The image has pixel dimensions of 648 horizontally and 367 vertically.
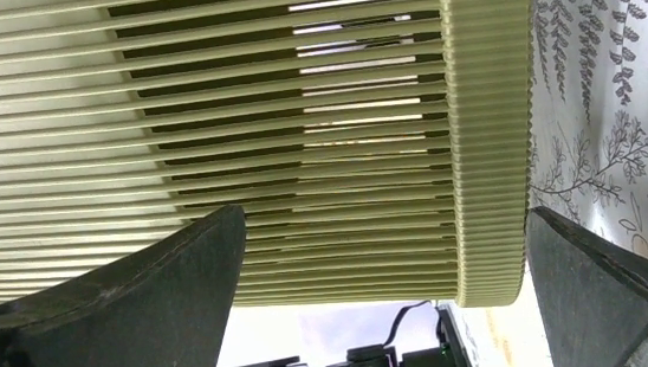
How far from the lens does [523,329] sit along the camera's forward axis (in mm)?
265

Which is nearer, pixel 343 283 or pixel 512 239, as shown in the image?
pixel 512 239

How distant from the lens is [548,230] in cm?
12.3

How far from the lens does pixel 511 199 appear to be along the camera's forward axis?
13.9 centimetres

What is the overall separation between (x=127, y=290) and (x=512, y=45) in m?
0.094

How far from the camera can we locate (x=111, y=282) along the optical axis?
0.094m

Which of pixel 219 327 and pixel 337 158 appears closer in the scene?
pixel 219 327

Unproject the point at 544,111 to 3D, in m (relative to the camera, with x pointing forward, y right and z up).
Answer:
(0.174, 0.079, 0.026)

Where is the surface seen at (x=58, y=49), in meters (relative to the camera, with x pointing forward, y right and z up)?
(0.164, -0.080, 0.041)

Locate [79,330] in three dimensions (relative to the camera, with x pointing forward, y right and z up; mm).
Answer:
(77, -34, -20)

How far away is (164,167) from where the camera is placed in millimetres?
178

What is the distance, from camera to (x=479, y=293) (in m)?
0.166

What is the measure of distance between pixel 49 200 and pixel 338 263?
10.5 cm

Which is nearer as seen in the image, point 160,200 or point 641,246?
point 641,246

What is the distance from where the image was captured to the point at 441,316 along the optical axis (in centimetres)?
65.3

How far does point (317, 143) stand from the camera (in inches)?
6.26

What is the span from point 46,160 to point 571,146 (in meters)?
0.176

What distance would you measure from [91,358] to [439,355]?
1.856 feet

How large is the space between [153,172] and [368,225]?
75 mm

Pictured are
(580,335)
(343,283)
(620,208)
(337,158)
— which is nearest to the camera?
(580,335)

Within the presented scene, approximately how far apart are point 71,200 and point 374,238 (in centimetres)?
10.8

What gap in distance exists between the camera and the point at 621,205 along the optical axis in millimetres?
128

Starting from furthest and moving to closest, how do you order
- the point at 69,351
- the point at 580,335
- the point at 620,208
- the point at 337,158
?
1. the point at 337,158
2. the point at 620,208
3. the point at 580,335
4. the point at 69,351
